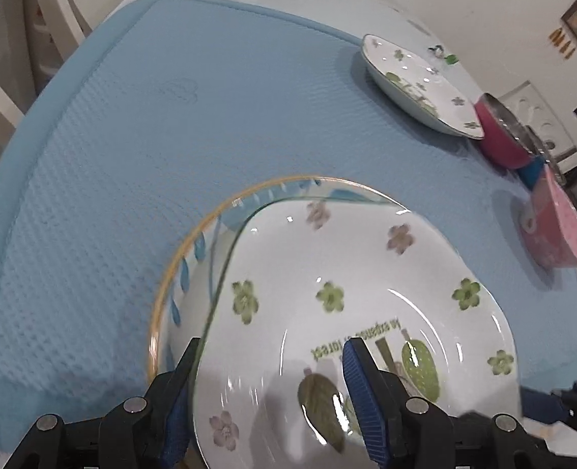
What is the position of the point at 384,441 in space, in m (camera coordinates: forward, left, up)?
(0.064, -0.025, -0.052)

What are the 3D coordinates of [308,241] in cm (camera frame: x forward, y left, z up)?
(13.9, -0.9, -0.3)

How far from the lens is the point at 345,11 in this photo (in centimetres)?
51.8

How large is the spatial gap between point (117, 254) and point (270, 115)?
15.8 centimetres

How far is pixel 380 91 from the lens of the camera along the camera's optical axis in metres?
0.331

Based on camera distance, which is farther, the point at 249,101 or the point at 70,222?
the point at 249,101

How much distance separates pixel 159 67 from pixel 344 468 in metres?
0.302

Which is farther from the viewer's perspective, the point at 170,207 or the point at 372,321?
the point at 170,207

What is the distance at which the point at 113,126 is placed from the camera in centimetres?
18.0

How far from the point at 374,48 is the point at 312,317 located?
378mm

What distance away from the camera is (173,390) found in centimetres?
7.7

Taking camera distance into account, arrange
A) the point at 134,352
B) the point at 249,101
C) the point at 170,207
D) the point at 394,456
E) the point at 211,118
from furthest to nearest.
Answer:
1. the point at 249,101
2. the point at 211,118
3. the point at 170,207
4. the point at 134,352
5. the point at 394,456

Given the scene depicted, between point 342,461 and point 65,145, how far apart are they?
0.236 metres

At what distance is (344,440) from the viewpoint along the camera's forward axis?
11.0 centimetres

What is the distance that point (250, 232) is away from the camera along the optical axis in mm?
120

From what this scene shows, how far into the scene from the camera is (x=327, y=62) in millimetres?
320

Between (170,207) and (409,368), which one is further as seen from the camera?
(170,207)

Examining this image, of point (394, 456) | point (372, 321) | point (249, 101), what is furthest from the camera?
point (249, 101)

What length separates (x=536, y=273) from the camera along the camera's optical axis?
29.9cm

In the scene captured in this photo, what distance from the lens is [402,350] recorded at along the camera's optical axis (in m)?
0.145

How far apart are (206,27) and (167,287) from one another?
0.985ft

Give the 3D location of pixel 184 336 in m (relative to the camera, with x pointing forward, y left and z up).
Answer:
(0.116, 0.042, -0.041)

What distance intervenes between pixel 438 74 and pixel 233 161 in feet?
1.244
